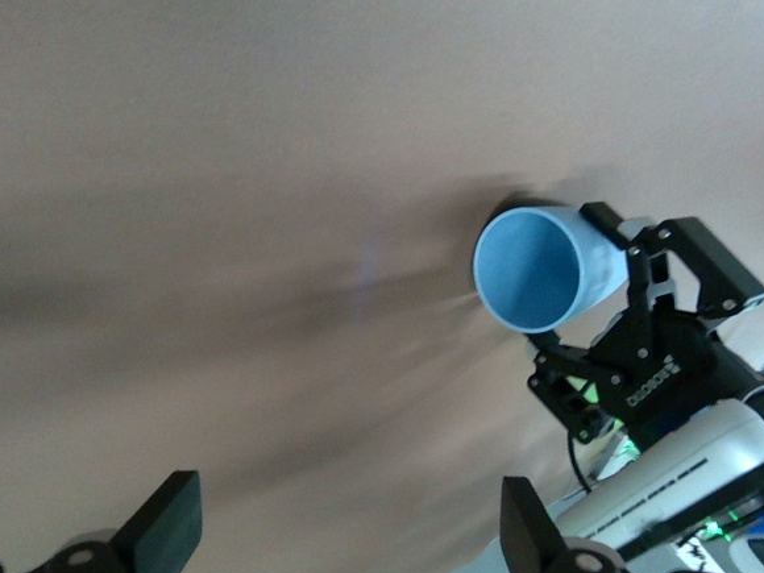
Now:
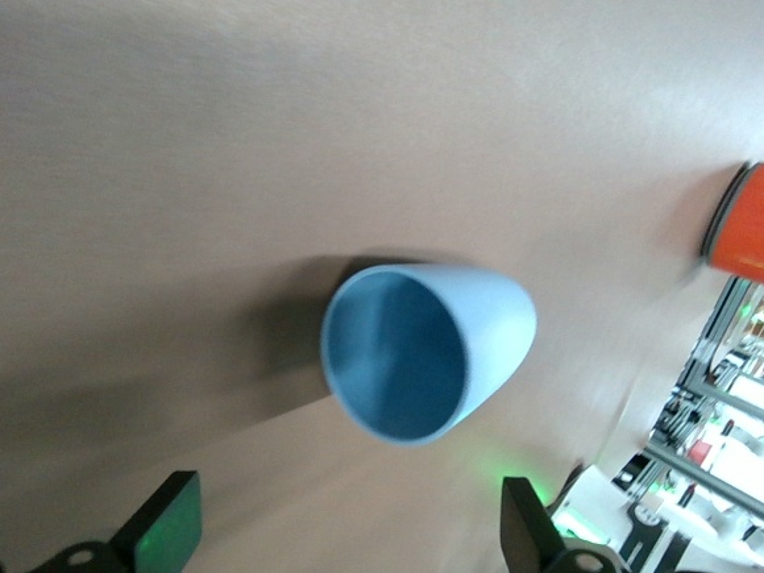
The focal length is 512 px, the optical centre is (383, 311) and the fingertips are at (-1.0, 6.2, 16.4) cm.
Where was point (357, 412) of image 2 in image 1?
[494, 309]
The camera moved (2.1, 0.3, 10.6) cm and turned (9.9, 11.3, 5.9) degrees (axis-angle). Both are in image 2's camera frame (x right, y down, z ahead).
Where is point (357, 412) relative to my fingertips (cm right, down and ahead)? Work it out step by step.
In image 1: (494, 309)
Lens distortion: small
Corrected for the turn = (494, 309) rotated by (-9.9, -11.3, -5.9) degrees = (396, 391)
Shift in x = 396 - 357 = 39 px
Pixels from centre = 396 - 383 = 13 px
Depth = (focal length · move right - pixels from centre · move ahead) / shift = (512 · 2.1 - 13 · 10.6) / 39 = (1075.2 - 137.8) / 39 = 937.4 / 39 = 24.0 cm
Right of the camera = (x - centre x) · depth / focal length = (357 - 383) · 24.0 / 512 = -1.2 cm
Down from the camera = (y - centre y) · depth / focal length = (412 - 311) · 24.0 / 512 = 4.7 cm
Offset = (right, down, depth) - fingertips = (-1.2, 4.7, 24.0) - (-1.0, 6.2, 16.4) = (-0.2, -1.5, 7.6) cm
Is that point where the fingertips would close? no
